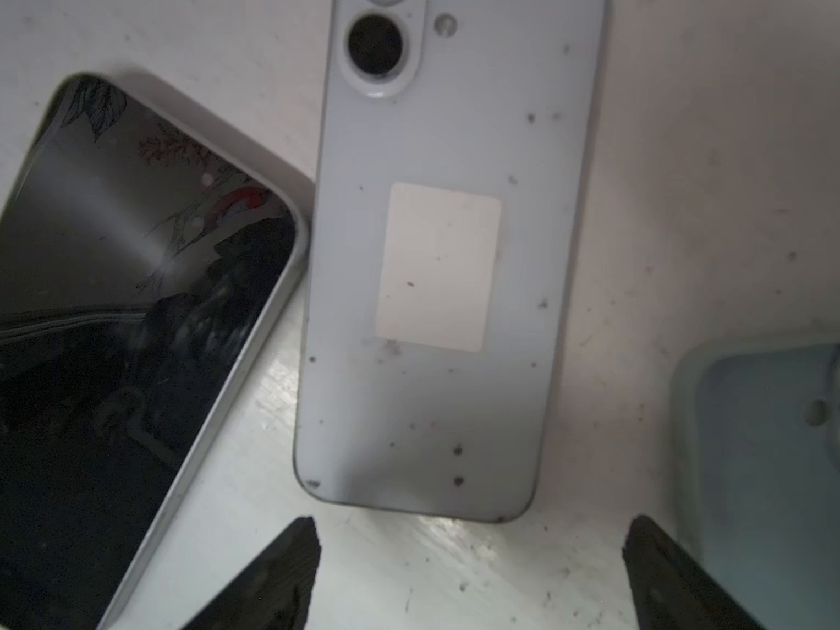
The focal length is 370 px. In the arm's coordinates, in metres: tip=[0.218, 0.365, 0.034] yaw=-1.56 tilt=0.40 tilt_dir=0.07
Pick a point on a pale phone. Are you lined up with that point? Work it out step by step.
Pale phone: pixel (438, 285)
Going straight down, the gripper lands at: (470, 505)
Gap right in the picture ≈ -0.008 m
Gap up in the picture ≈ 0.060 m
Picture right, in the arm's axes = (cos(yaw), sin(yaw)) = (cos(-1.56), sin(-1.56)) = (0.011, -1.000)
Picture up, in the arm's axes = (-sin(yaw), cos(yaw)) = (1.000, 0.011)
Move = gap right × picture right + gap up × picture up = -0.008 × (0.011, -1.000) + 0.060 × (1.000, 0.011) = (0.060, 0.009) m
Goal = tip + move = (0.218, 0.365) + (0.060, 0.009) = (0.278, 0.374) m
Distance to move = √(0.060² + 0.009²) = 0.061 m
Lined up (within 0.02 m)? 0.061 ≥ 0.02, so no
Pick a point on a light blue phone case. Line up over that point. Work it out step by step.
Light blue phone case: pixel (803, 485)
Going straight down, the gripper lands at: (470, 505)
Gap right in the picture ≈ 0.105 m
Gap up in the picture ≈ 0.002 m
Picture right, in the arm's axes = (cos(yaw), sin(yaw)) = (cos(-1.56), sin(-1.56)) = (0.011, -1.000)
Picture up, in the arm's axes = (-sin(yaw), cos(yaw)) = (1.000, 0.011)
Move = gap right × picture right + gap up × picture up = 0.105 × (0.011, -1.000) + 0.002 × (1.000, 0.011) = (0.003, -0.105) m
Goal = tip + move = (0.218, 0.365) + (0.003, -0.105) = (0.221, 0.260) m
Distance to move = √(0.003² + (-0.105)²) = 0.105 m
Lined up already (within 0.02 m)? 0.105 ≥ 0.02, so no
